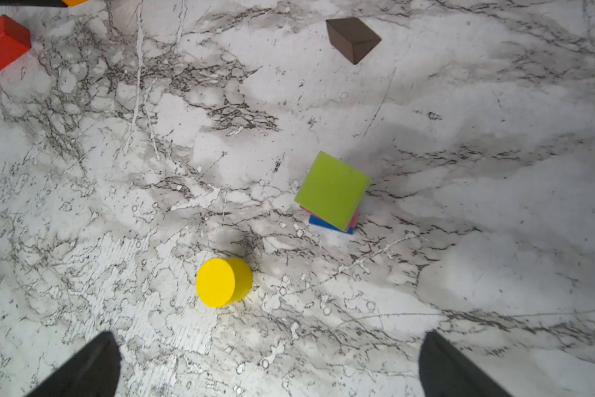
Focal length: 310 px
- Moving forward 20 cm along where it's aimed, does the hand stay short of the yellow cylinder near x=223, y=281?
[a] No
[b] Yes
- [a]
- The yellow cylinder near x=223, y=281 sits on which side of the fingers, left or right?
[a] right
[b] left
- [b]
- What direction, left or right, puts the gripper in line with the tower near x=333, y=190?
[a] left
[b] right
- [b]
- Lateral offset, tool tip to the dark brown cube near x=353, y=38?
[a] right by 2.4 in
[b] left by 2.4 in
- [a]
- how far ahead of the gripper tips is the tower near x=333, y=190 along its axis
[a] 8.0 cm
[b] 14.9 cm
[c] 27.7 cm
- [a]
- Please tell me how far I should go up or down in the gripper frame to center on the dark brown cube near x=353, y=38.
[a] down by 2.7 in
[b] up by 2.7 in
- [b]
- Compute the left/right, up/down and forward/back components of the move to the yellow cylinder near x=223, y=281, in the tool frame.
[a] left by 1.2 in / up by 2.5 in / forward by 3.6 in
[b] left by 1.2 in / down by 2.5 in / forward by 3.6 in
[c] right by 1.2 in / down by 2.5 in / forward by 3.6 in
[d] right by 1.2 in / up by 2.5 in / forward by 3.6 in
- [b]
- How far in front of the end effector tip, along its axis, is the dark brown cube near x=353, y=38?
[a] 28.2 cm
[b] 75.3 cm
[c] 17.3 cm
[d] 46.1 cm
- [c]
